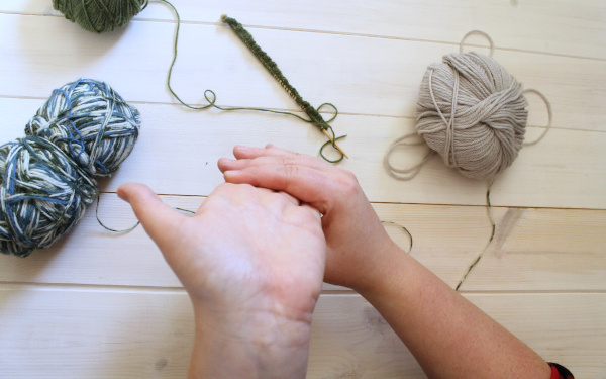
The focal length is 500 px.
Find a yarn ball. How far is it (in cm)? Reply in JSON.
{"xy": [472, 113], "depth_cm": 44.3}
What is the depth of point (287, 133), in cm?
47.4
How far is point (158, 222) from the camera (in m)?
0.291
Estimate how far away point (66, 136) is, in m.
0.402
